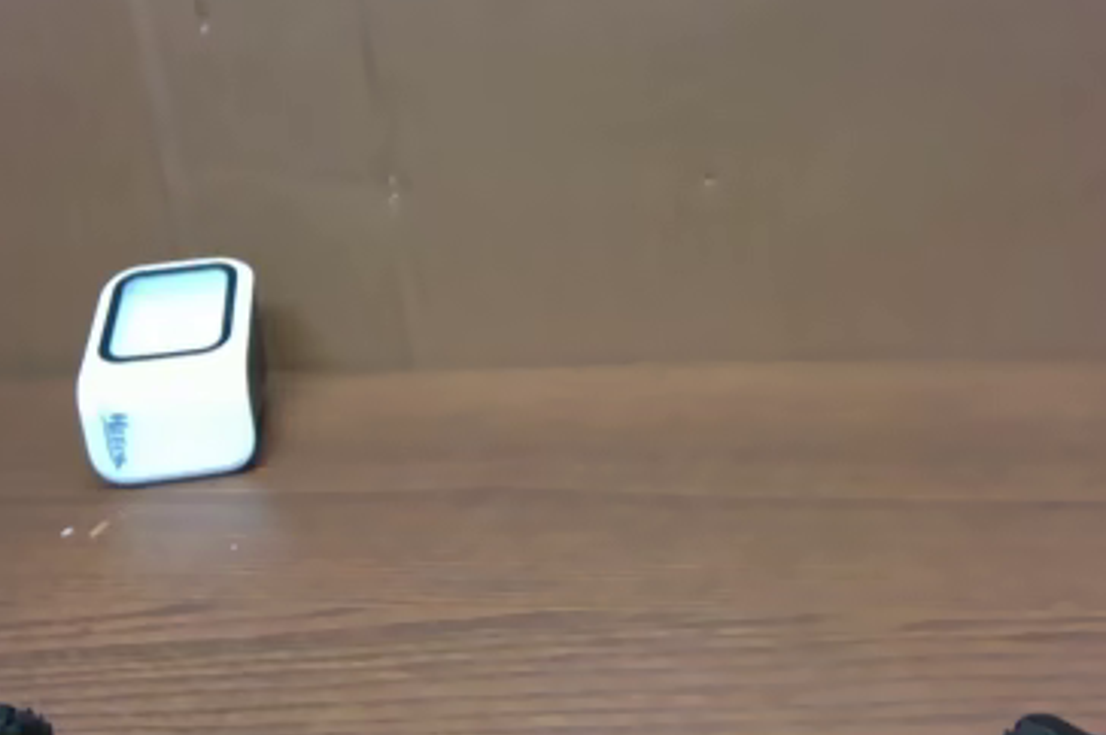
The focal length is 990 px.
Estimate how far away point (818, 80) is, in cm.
54.5
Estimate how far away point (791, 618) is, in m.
0.396
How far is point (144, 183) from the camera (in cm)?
62.7
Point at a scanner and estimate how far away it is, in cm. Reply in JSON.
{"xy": [177, 365], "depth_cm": 51.7}
